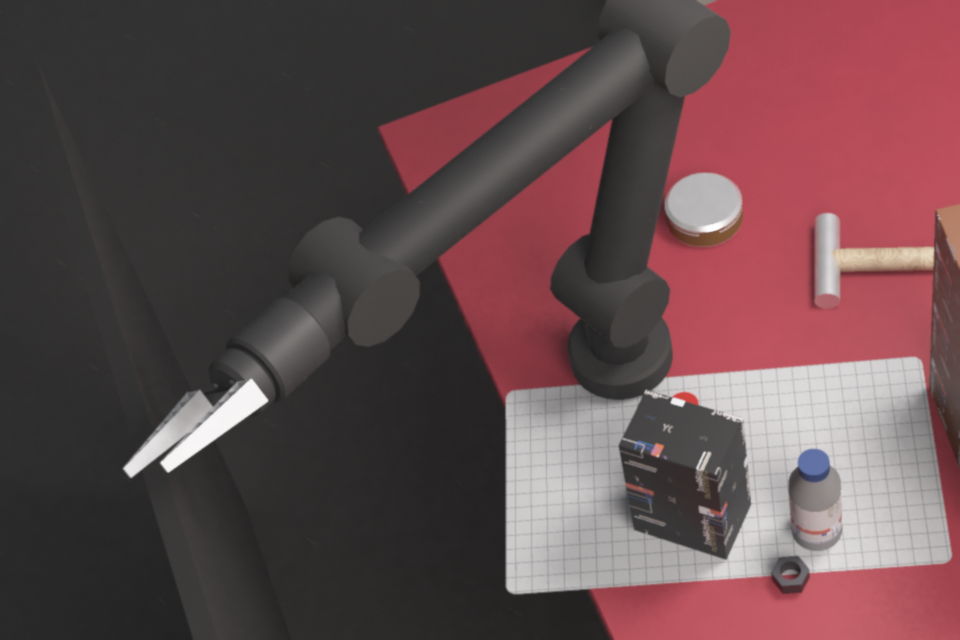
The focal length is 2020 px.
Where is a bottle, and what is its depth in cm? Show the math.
Location: (815, 501)
Edges: (789, 501), (841, 498)
Size in pixels = √((841 - 789)² + (501 - 498)²) = 52 px
Physical size ≈ 4.9 cm
Distance = focal length · physical size / size in pixels = 2020 · 4.9 / 52 = 190.3 cm
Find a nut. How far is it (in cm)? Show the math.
Location: (786, 566)
Edges: (771, 575), (809, 575)
Size in pixels = 809 - 771 = 38 px
Physical size ≈ 3.6 cm
Distance = focal length · physical size / size in pixels = 2020 · 3.6 / 38 = 191.4 cm
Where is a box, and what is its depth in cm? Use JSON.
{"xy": [686, 473], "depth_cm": 189.3}
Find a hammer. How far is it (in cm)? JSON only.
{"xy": [855, 260], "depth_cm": 216.4}
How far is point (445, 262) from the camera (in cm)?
228.0
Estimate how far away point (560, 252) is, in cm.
226.3
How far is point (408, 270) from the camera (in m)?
1.82
